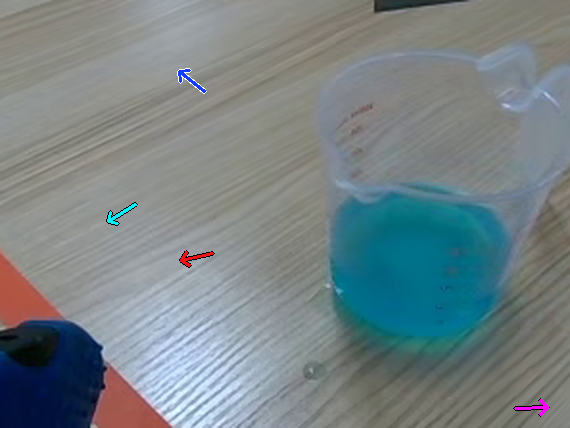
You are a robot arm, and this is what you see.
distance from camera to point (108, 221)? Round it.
approx. 36 centimeters
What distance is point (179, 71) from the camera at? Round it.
approx. 46 centimeters
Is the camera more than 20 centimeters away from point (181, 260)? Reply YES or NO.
YES
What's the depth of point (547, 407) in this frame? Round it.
approx. 28 centimeters
